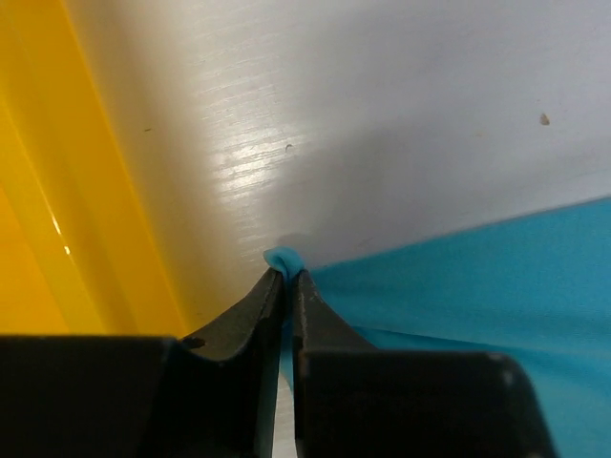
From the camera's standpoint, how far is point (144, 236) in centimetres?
14.9

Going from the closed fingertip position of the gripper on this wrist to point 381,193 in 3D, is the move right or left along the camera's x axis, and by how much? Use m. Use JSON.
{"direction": "right", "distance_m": 0.035}

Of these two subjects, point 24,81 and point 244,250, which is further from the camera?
point 244,250

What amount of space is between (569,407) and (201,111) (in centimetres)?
19.7

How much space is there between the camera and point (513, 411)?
0.030 m

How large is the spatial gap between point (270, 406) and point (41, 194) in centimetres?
9.8

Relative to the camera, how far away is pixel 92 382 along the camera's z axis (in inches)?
1.24

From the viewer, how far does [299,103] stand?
0.135 metres

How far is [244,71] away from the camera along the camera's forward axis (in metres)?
0.133

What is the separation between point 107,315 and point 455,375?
0.426 feet

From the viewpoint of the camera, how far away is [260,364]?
3.26 inches

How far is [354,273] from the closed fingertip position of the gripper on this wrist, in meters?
0.026

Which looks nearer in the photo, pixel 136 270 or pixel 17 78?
pixel 17 78

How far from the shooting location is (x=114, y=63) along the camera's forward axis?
0.134 meters

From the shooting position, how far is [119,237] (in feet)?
0.455

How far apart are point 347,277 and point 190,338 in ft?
0.272

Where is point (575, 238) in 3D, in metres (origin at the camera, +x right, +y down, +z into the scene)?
(0.103, 0.003, 0.140)

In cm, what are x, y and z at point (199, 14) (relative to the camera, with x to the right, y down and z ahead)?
(-3.6, -7.5, 12.9)

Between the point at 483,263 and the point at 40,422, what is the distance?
0.482 feet

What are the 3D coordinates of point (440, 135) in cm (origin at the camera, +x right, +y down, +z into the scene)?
(4.9, -3.5, 13.5)

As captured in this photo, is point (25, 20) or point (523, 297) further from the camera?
point (523, 297)

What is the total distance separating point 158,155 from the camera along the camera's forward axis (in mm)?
143

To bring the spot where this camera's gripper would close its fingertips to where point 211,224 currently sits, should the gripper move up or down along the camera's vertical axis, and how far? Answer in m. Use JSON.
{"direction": "up", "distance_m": 0.020}

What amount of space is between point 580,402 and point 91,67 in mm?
240

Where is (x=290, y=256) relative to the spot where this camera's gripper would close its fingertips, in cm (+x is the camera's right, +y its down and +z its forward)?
(0.1, -0.8, 0.0)
